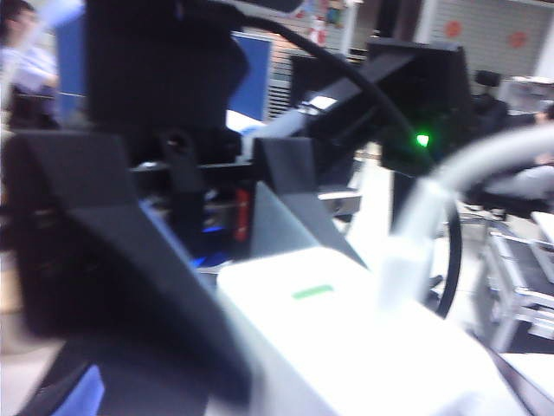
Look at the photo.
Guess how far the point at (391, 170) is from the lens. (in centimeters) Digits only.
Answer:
39.9
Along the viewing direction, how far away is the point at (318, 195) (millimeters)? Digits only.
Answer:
127
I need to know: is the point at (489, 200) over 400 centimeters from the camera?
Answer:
no
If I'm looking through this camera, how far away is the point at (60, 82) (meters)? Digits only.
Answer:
2.297
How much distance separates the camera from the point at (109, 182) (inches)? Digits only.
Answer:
4.0
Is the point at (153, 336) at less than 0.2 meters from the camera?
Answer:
yes
